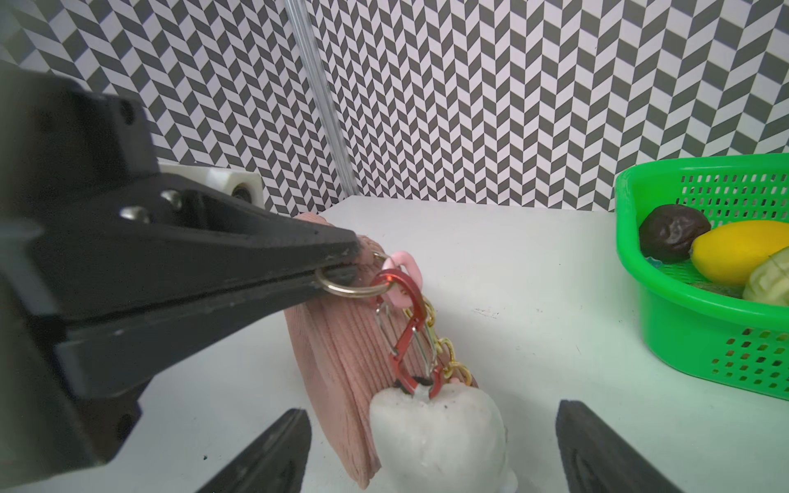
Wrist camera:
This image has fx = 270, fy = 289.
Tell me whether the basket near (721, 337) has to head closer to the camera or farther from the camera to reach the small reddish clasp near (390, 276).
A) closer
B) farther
A
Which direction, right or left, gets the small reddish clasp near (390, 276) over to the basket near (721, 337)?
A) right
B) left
A
